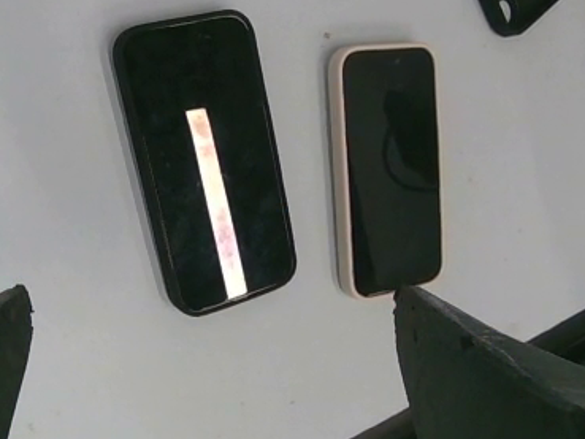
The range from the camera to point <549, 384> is 0.09 m.
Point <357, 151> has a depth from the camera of 0.37 m.
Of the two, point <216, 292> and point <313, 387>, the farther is point <313, 387>.
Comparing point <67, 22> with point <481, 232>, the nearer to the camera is point <67, 22>.
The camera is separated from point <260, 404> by 0.36 m.
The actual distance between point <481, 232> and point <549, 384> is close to 0.36 m.
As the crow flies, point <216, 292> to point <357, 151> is 0.12 m.
